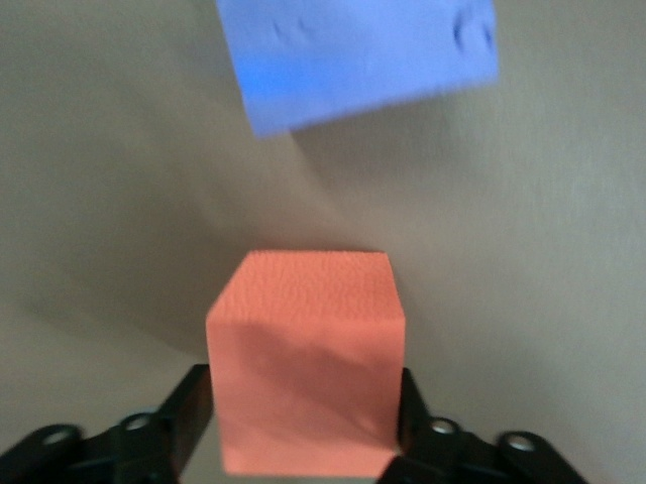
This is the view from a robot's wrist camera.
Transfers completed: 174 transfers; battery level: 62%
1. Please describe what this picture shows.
A salmon-orange block sits between two black gripper fingers above a plain greyish surface, with a blue block partly visible at the top.
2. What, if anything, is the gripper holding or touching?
A salmon-orange block
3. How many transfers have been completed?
A total of 174 transfers have been completed.
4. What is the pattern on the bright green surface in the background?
The background surface is not bright green but a plain greyish-beige.
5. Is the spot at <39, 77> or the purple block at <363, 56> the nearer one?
purple block at <363, 56>
